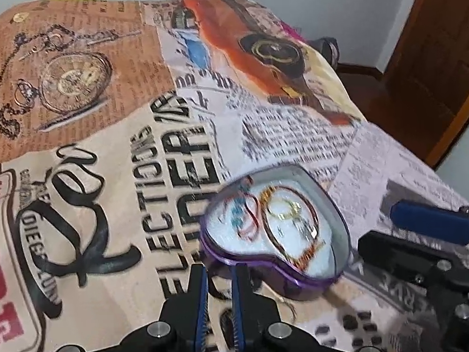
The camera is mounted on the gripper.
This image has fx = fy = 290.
nearer the camera, the bedspread located at column 125, row 178 or the purple heart-shaped jewelry box located at column 309, row 281 ... The purple heart-shaped jewelry box.
the purple heart-shaped jewelry box located at column 309, row 281 width ... 0.10 m.
the bedspread located at column 125, row 178 ↔ the purple heart-shaped jewelry box located at column 309, row 281 distance ... 0.15 m.
